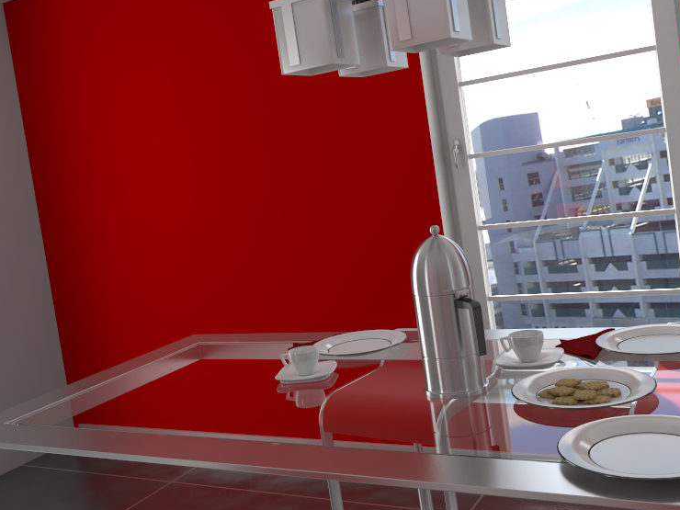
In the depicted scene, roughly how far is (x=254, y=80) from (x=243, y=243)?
0.80 metres

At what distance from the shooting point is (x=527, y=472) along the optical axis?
105 centimetres

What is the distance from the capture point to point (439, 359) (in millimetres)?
1385

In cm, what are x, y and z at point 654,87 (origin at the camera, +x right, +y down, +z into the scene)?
(118, -63, 312)

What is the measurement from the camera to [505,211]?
348 cm

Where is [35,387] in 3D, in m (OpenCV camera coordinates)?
(-1.74, 0.76, 4.61)

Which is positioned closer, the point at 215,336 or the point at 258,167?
the point at 215,336

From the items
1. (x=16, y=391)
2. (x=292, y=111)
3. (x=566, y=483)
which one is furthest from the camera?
(x=16, y=391)

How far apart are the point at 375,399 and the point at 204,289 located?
285 cm

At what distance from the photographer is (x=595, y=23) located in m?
3.18

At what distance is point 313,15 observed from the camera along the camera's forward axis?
1.30 m

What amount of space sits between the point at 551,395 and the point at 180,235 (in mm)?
3126

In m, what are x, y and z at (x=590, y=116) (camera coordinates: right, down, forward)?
(0.98, -0.55, 3.25)

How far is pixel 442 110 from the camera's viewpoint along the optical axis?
3537 millimetres

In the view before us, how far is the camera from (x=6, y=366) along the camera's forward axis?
4448 millimetres

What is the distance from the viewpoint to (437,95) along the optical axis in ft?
11.6

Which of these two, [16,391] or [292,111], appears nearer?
[292,111]

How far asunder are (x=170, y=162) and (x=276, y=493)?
172 centimetres

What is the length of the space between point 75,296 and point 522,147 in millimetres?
2692

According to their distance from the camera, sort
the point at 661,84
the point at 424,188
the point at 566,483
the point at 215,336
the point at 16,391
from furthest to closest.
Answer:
1. the point at 16,391
2. the point at 424,188
3. the point at 661,84
4. the point at 215,336
5. the point at 566,483

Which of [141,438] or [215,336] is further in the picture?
[215,336]

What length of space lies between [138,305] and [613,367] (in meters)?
3.41

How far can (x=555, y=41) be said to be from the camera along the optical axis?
10.7 feet
